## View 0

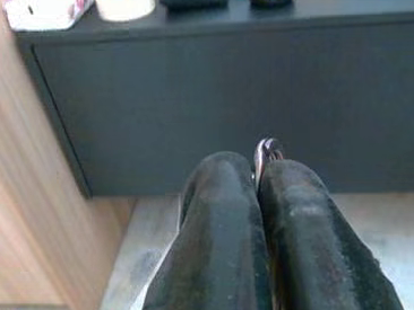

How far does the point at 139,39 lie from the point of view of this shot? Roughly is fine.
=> 69 centimeters
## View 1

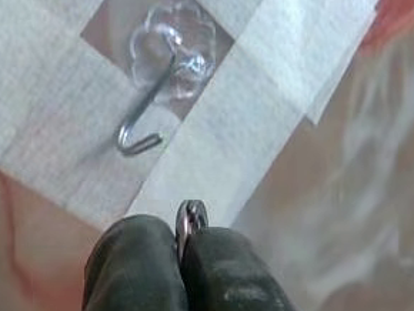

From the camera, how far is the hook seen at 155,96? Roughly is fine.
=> 14 centimeters
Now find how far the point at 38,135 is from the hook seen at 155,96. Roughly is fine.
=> 3 centimeters
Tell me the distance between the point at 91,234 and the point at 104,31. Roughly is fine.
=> 5 centimeters
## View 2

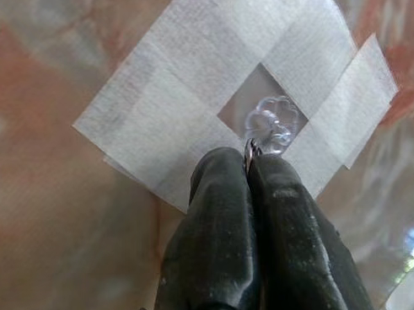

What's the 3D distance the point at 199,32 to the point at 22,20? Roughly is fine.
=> 5 centimeters
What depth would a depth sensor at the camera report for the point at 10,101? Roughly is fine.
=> 9 centimeters
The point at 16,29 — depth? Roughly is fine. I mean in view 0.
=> 72 centimeters
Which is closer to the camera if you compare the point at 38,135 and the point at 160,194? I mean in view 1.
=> the point at 38,135
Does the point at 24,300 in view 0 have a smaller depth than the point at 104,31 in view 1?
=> no
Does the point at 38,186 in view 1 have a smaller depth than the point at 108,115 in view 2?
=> no
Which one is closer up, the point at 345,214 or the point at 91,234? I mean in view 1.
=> the point at 91,234
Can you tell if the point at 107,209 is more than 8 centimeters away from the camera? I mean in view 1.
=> yes
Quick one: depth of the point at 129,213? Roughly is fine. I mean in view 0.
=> 114 centimeters
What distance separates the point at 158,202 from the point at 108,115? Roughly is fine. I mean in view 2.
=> 4 centimeters
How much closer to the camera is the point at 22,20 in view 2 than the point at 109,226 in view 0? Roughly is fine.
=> 94 centimeters
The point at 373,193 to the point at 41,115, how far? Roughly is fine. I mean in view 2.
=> 15 centimeters
